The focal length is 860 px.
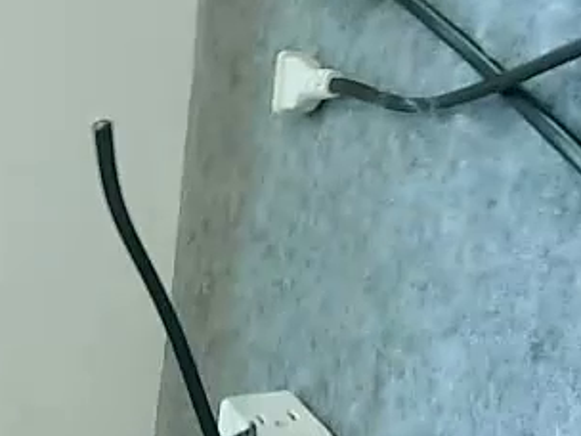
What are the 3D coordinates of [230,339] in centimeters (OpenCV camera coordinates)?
(-2.6, 5.1, 36.3)

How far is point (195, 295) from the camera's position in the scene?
0.406 metres

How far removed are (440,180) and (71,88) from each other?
254 millimetres

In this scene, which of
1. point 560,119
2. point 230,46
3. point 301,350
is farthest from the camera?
point 230,46

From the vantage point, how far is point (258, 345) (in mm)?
336

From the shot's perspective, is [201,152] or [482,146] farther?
[201,152]

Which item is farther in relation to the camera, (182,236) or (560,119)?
(182,236)

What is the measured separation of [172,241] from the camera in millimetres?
457

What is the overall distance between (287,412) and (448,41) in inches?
5.11

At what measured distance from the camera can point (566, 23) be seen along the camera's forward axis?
0.642 feet

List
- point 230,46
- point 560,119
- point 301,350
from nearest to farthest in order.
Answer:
point 560,119 → point 301,350 → point 230,46

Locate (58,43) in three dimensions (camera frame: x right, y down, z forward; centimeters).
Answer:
(-11.1, -8.3, 43.0)

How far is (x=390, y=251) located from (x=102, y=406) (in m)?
0.258

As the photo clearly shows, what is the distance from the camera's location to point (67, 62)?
433mm

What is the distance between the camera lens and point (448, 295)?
0.227 m

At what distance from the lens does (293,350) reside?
0.308m

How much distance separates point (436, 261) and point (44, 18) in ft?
0.888

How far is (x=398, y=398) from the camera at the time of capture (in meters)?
0.244

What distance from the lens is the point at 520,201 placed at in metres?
0.204

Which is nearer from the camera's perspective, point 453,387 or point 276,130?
point 453,387

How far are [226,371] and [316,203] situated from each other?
0.102 meters

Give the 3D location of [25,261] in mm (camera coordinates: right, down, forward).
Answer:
(-132, 22, 434)

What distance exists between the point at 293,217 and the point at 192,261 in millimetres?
112
